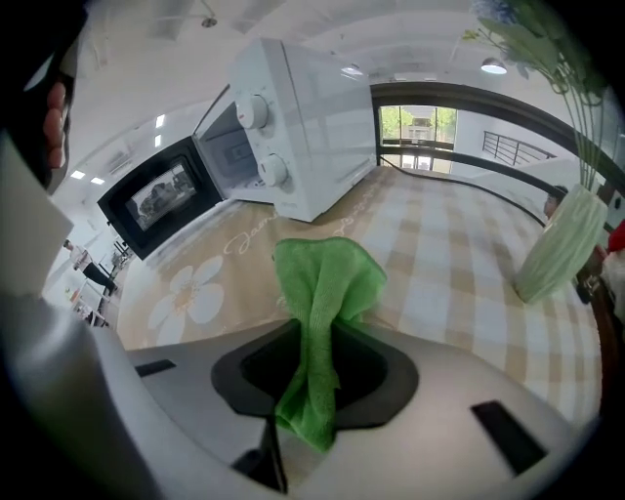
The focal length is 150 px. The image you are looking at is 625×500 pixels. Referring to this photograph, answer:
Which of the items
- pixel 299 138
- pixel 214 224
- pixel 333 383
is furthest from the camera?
pixel 214 224

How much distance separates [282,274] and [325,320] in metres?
0.049

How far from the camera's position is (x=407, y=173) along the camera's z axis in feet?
1.071

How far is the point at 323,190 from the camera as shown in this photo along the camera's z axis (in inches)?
8.28

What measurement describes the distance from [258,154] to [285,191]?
2.61 inches

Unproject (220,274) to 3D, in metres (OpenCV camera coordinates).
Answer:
(-0.144, 0.040, 0.197)

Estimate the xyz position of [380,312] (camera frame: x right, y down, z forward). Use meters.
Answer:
(0.056, 0.057, 0.117)

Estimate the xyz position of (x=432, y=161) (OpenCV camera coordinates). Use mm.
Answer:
(395, -296, 383)

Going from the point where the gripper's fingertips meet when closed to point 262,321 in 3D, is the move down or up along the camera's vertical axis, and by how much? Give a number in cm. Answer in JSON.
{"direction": "down", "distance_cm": 2.0}

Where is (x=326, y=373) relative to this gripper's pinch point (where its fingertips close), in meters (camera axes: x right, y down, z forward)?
(0.015, 0.037, -0.020)

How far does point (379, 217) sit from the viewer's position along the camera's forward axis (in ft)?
0.715

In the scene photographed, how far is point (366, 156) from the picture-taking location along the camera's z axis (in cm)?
29.4

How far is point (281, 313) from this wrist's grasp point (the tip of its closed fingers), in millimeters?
41

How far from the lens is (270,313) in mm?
138

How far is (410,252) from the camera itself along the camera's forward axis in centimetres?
15.7

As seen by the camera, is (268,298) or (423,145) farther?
(423,145)

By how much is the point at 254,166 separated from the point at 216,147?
5.95 inches

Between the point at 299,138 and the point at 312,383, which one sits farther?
the point at 299,138

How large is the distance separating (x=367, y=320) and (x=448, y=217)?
21.1 centimetres

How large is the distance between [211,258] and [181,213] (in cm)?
29.7

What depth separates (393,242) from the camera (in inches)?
6.84

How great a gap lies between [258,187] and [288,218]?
140 millimetres

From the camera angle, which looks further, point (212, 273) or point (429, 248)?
point (212, 273)

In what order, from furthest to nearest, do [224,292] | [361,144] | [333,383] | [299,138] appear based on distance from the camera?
[361,144] → [224,292] → [299,138] → [333,383]

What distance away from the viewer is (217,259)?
0.749ft

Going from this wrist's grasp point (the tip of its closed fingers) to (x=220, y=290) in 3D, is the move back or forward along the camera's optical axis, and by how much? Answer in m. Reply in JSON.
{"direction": "forward", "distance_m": 0.068}

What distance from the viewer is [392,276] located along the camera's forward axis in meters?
0.140
